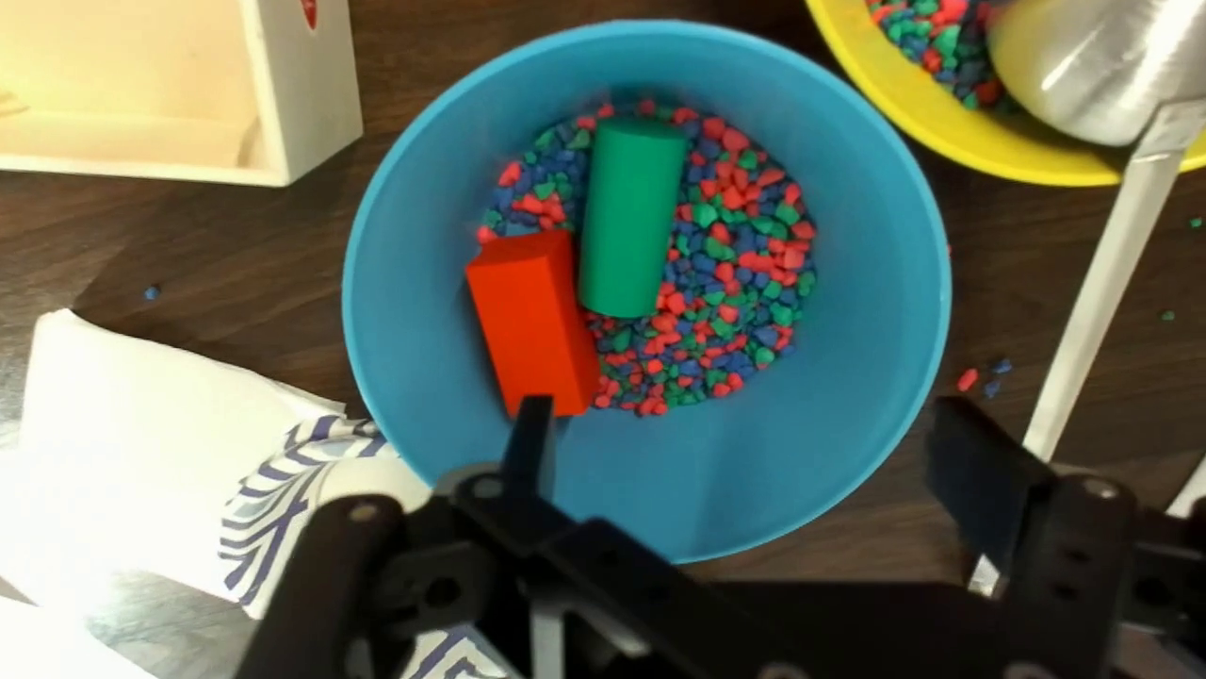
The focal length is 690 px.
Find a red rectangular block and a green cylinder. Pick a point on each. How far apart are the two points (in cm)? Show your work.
Red rectangular block: at (532, 324), depth ≈ 22.9 cm
Green cylinder: at (631, 222), depth ≈ 21.8 cm
Offset in the image plane ≈ 4.6 cm
Depth offset = 22.9 - 21.8 = 1.1 cm
Total distance = sqrt(offset in the image plane^2 + depth offset^2) = sqrt(4.6^2 + 1.1^2) = 4.7 cm
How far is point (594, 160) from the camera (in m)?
0.22
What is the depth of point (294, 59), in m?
0.18
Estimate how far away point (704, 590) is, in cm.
8.5
